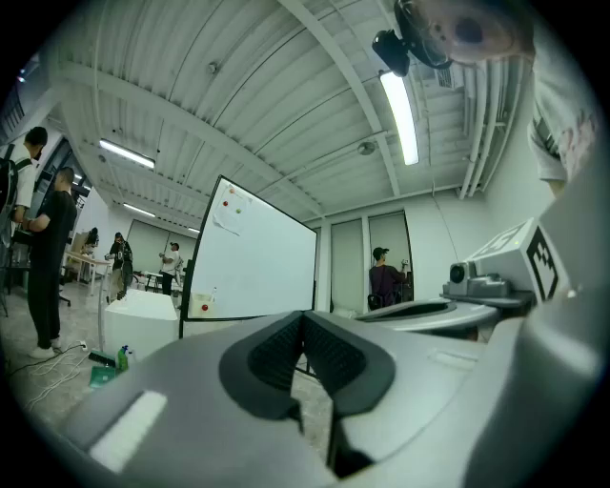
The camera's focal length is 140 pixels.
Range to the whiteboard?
3.1 feet
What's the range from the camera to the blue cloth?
Blue cloth not visible
